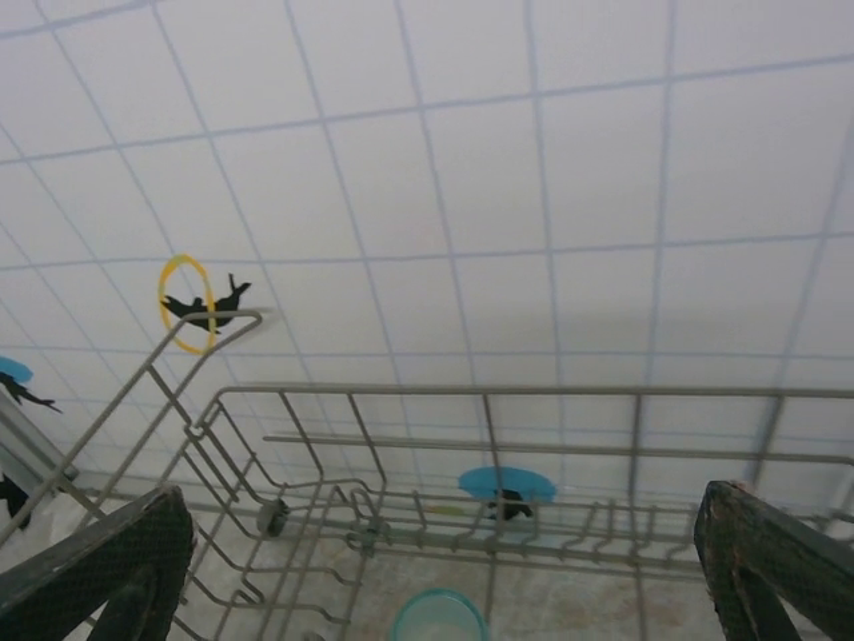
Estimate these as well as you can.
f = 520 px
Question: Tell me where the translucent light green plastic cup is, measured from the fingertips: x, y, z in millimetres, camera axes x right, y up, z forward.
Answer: (1, -128, 193)

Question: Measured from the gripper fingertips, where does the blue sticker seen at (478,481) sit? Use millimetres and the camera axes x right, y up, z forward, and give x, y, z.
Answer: (40, -112, 384)

